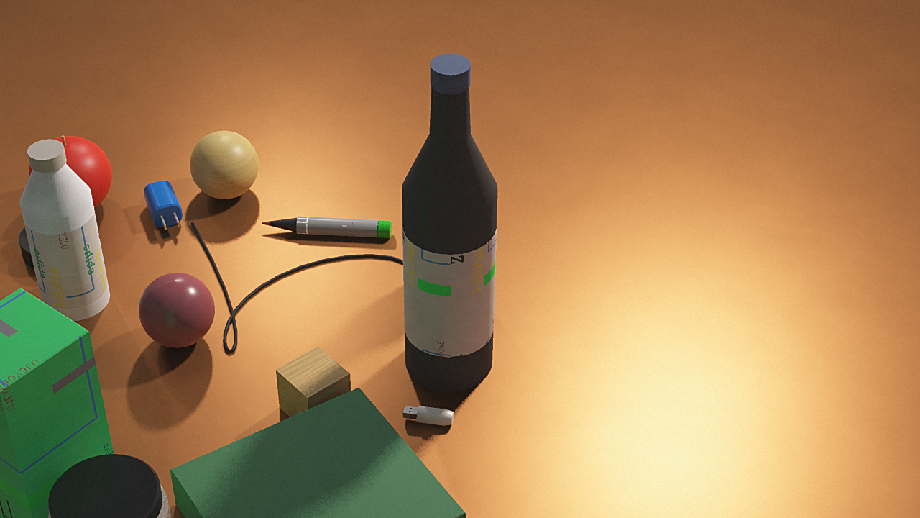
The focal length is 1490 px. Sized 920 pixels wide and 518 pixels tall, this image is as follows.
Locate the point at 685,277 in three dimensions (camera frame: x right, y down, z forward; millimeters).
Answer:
(209, 17, 1382)

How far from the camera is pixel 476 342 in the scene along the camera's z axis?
1.238m

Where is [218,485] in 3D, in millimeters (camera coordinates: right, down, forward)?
(-183, 172, 1125)

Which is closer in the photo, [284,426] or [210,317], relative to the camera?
[284,426]

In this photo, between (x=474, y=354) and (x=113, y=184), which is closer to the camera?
(x=474, y=354)

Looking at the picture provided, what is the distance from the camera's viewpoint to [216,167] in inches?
56.03

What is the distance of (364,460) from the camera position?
1147mm

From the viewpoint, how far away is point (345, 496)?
111.9cm

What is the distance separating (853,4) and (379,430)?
0.918 metres

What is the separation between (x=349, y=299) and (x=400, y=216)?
13.2 cm

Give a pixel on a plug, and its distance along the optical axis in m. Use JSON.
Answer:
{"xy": [163, 203], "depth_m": 1.420}

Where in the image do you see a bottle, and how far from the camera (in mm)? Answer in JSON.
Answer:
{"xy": [63, 234], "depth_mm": 1267}

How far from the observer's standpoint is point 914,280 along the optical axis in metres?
1.382

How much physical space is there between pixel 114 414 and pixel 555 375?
1.226 feet

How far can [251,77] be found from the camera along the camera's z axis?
164.1 cm

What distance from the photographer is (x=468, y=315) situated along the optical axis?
47.76 inches

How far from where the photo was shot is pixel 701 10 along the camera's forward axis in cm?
176.2

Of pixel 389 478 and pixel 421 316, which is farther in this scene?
pixel 421 316

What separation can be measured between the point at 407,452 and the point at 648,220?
0.415m
